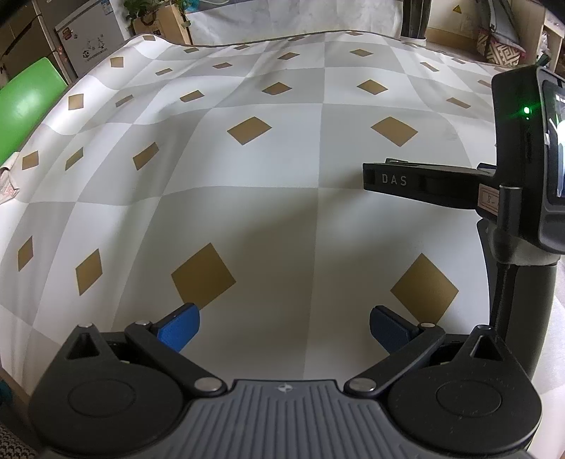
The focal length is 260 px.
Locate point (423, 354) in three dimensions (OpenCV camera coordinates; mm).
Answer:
(46, 37, 74)

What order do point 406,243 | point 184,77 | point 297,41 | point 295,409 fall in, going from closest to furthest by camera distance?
1. point 295,409
2. point 406,243
3. point 184,77
4. point 297,41

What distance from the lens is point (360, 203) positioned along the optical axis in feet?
0.704

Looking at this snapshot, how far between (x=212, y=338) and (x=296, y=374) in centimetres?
6.2

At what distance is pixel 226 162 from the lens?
262 mm

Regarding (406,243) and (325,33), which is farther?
(325,33)

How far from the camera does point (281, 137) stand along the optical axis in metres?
0.272

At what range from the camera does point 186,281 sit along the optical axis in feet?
0.640

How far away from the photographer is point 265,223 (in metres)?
0.216

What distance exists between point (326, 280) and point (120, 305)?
0.181 metres

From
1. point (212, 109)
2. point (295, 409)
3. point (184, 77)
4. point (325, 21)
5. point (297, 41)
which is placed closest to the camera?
point (295, 409)

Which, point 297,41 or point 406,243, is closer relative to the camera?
point 406,243

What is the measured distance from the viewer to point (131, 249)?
0.768ft

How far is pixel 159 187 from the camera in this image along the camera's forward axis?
273 mm

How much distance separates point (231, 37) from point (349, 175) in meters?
1.509

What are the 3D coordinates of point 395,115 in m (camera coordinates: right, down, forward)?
(0.137, -0.159, 0.276)

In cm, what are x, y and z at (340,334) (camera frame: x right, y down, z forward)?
(3.7, 5.9, 16.4)

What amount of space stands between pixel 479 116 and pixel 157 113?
1.902 ft

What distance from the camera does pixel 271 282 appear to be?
188mm

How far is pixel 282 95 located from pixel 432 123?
24.7 centimetres

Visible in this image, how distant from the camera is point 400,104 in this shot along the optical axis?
0.345 m

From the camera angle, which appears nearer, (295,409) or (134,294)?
(295,409)

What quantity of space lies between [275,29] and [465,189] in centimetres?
156.6
